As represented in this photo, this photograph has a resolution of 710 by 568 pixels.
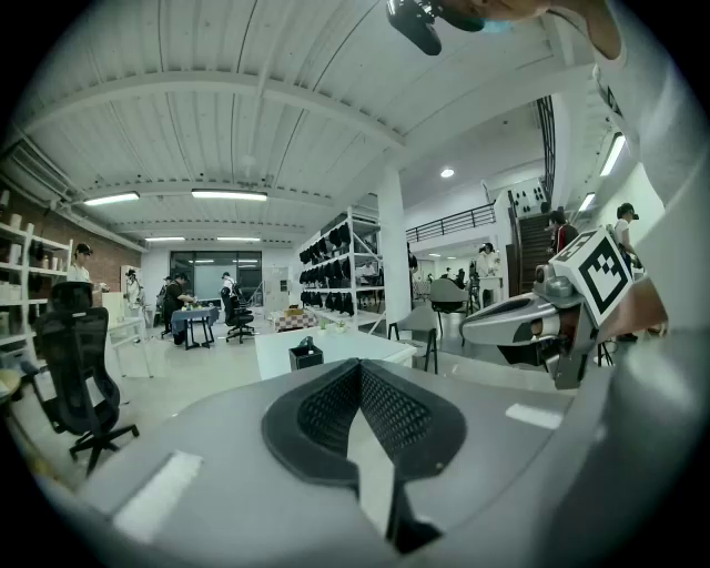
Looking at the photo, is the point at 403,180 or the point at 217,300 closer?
the point at 217,300

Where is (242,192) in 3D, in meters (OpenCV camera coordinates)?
(-1.678, -1.296, 2.009)

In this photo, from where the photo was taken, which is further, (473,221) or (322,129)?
(473,221)

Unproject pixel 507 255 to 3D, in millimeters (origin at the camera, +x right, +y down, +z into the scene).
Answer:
(2535, -422, 2251)

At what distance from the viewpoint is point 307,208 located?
351.5 centimetres

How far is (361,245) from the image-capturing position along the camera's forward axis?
6.814ft

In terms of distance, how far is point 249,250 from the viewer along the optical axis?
14.760 ft

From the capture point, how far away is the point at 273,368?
0.588 metres

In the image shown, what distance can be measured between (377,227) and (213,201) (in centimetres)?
319.4

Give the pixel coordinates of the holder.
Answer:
[305, 355]

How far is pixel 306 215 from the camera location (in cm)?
390.7

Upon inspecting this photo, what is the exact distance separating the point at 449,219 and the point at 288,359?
8.167 metres

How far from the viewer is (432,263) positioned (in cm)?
871.2

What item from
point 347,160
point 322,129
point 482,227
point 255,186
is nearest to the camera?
point 322,129

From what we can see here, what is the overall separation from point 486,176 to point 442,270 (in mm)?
4989

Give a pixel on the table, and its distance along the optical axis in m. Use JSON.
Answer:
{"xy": [338, 346], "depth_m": 0.827}

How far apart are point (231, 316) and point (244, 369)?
146.4cm

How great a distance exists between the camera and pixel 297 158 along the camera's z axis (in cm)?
195.4

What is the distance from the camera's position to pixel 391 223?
1.968 meters
